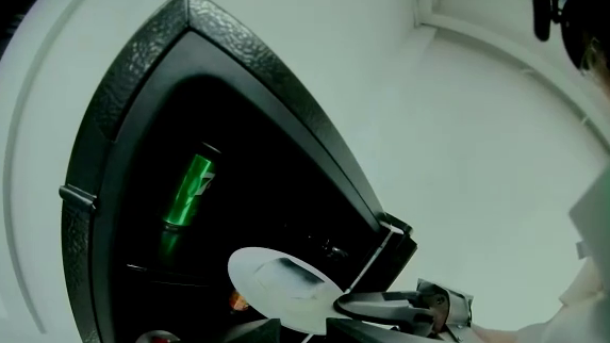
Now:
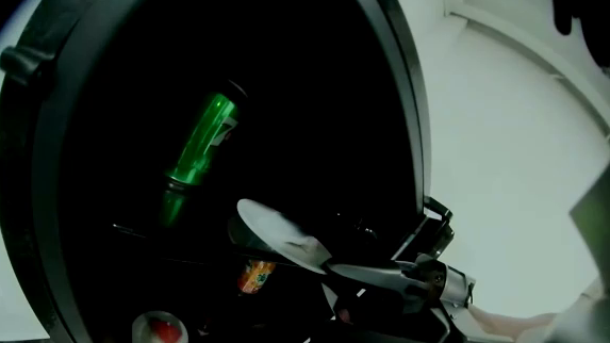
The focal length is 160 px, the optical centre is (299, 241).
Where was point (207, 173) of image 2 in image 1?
[195, 215]
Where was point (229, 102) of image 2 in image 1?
[206, 161]
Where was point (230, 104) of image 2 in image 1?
[207, 162]
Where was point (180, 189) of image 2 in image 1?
[174, 229]
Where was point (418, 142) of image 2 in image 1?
[349, 183]
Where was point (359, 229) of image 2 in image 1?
[327, 249]
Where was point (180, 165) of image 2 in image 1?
[173, 212]
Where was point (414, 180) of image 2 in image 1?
[357, 210]
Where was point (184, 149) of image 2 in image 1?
[175, 199]
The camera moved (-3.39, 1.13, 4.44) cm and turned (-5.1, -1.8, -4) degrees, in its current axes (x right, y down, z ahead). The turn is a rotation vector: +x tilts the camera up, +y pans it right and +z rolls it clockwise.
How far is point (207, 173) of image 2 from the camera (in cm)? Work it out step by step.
Match in image 1: (195, 215)
Lens distortion: too large to triangulate
Estimated depth ≈ 14.9 cm
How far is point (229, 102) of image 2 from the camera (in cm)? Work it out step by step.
Match in image 1: (206, 161)
Lens distortion: too large to triangulate
Estimated depth ≈ 11.4 cm
